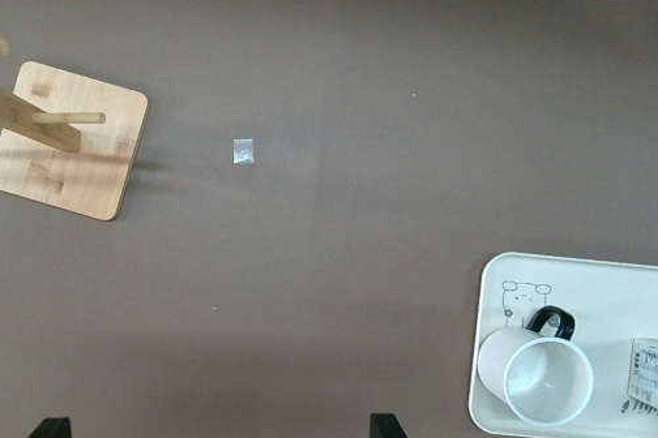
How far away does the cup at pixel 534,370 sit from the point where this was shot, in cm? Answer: 59.5 cm.
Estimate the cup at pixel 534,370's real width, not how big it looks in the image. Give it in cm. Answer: 9.9 cm.
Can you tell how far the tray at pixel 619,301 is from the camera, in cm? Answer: 61.1 cm.
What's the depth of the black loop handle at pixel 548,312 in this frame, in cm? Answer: 57.4 cm.
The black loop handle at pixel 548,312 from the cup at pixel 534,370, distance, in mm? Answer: 76 mm.
